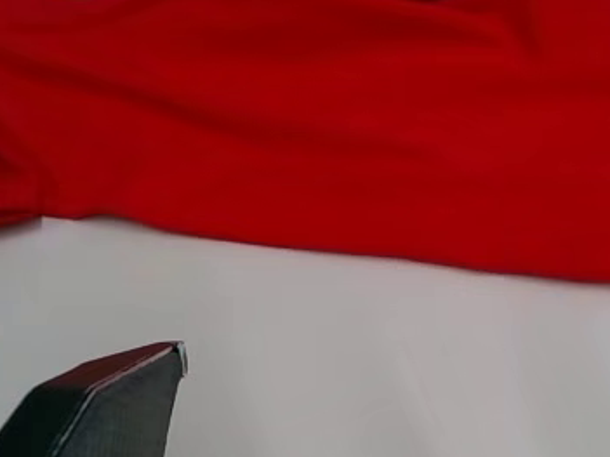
(1) From where this photo was taken, how far away is the spot at [185, 268]?
Solution: 0.250 m.
(2) What's the camera depth reading for the spot at [225, 291]?
Solution: 0.239 m.
(3) What's the camera's distance to the spot at [367, 127]?
Solution: 0.289 m.
